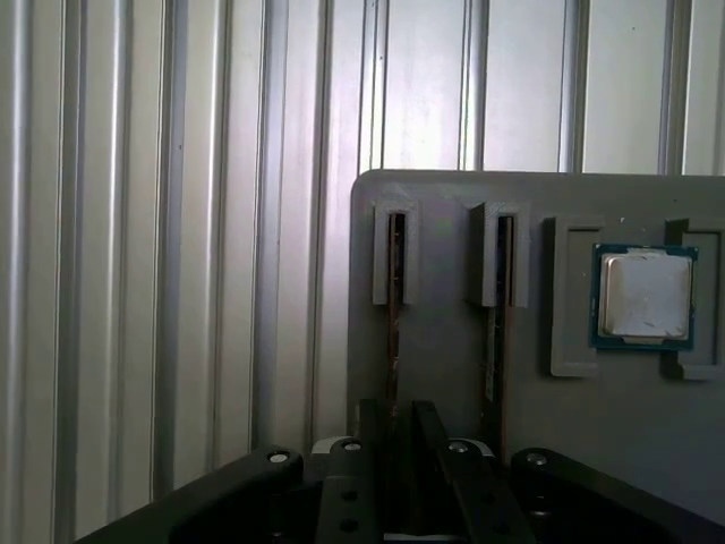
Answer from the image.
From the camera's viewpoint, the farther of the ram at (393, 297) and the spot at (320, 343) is the spot at (320, 343).
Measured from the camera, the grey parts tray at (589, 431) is 6.7 inches away.
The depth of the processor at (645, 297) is 6.1 inches.
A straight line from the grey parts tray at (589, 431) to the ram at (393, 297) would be 3.7 inches long.
